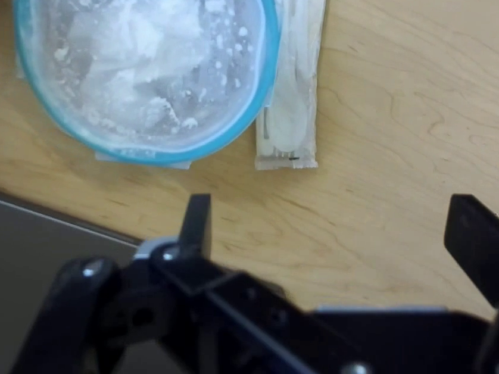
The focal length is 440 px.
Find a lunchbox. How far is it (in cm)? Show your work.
Location: (147, 52)
Opposite edges: (18, 56), (277, 56)
Size in the image = 277 - 18 = 259 px
True size ~ 16.1 cm
Depth = focal length * true size / size in the image = 440 * 16.1 / 259 = 27.4 cm
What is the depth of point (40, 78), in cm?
27.4
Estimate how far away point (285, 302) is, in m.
0.090
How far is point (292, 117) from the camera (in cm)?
35.5
